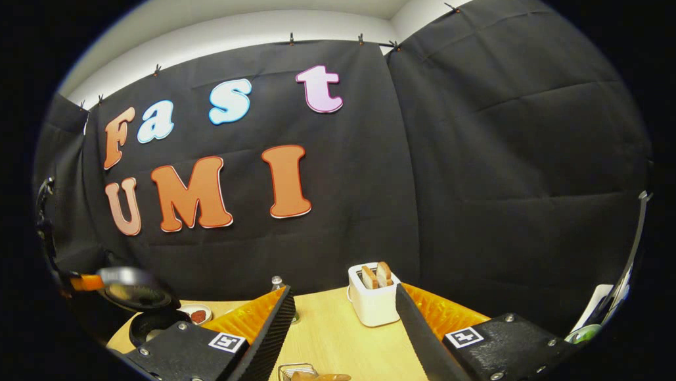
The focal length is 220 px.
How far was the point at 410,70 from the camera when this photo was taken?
33.69 inches

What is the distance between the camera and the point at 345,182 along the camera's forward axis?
0.885m

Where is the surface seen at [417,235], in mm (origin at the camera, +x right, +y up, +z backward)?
(391, -248, -959)

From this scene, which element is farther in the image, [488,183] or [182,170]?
[182,170]

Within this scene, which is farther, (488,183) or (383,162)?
(383,162)

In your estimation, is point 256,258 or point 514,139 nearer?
point 514,139

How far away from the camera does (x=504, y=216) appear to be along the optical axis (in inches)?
21.47

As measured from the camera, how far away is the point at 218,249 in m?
0.755

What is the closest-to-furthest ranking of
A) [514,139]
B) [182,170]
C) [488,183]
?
[514,139], [488,183], [182,170]

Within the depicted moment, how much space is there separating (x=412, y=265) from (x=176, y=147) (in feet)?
4.223

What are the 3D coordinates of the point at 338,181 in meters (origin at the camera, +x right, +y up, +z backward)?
(0.003, 0.041, -0.878)

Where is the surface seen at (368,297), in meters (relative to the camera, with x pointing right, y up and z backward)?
(0.081, -0.318, -0.484)

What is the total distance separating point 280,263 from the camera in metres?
0.821

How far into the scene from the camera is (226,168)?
0.761 meters

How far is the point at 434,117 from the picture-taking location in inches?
31.36

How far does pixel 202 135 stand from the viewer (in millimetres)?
733

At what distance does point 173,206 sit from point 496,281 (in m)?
1.348

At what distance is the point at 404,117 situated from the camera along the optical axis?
3.189ft

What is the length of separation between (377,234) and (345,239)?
150mm

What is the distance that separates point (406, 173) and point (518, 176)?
52.6 centimetres

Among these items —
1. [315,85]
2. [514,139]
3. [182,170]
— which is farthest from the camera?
[315,85]

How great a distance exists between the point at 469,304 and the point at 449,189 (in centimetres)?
57.3

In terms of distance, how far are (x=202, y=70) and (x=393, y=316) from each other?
138.8 cm
